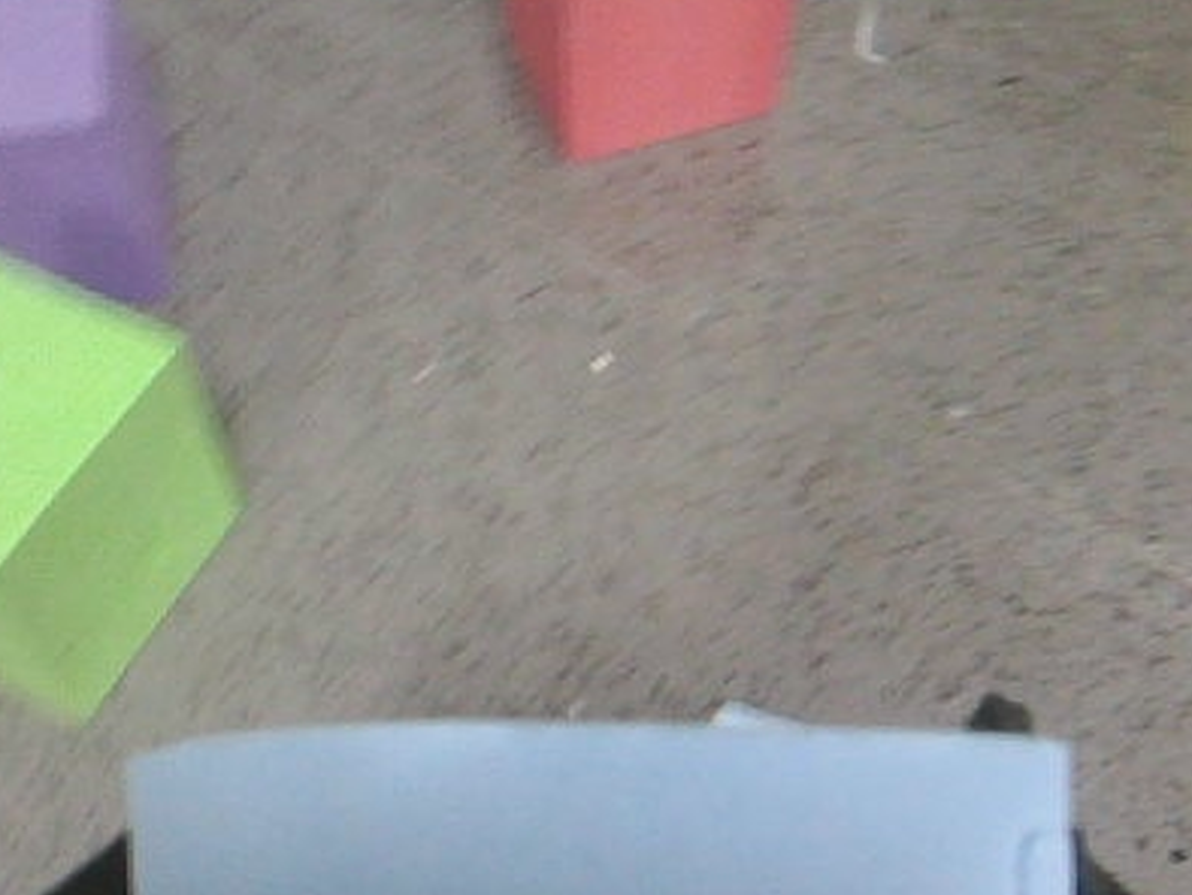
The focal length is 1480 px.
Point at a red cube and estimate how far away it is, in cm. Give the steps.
Position in the image: (651, 13)
Opposite edges: (512, 33), (788, 33)
Apparent size = 788 - 512 = 276 px
Actual size ≈ 7.5 cm
Depth = focal length * actual size / apparent size = 1480 * 7.5 / 276 = 40.2 cm
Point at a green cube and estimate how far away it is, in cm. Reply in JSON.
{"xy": [1, 467], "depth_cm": 28.1}
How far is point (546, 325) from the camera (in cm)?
38.1
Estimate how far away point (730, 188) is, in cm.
40.6
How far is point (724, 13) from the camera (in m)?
0.382
